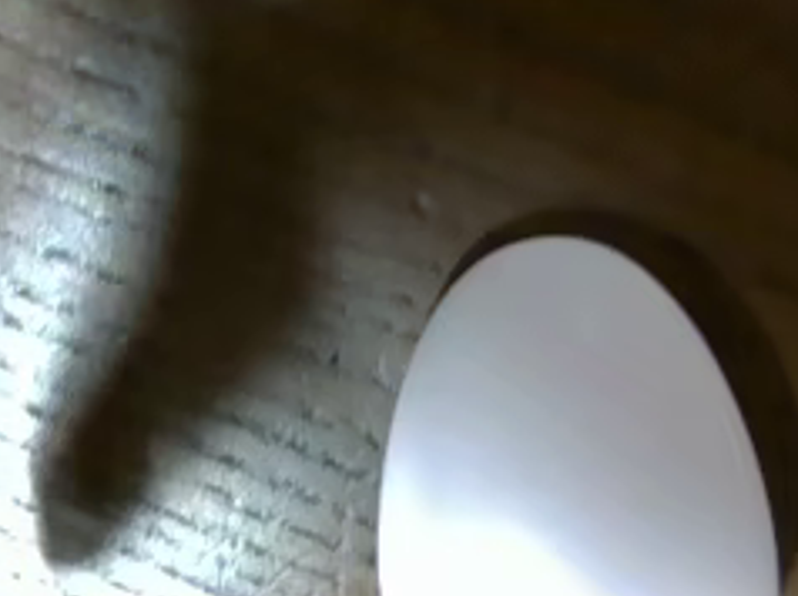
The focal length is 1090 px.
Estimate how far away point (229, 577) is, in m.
0.10
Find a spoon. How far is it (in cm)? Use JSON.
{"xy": [578, 544], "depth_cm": 9.3}
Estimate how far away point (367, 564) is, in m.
0.10
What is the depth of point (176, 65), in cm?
8.5
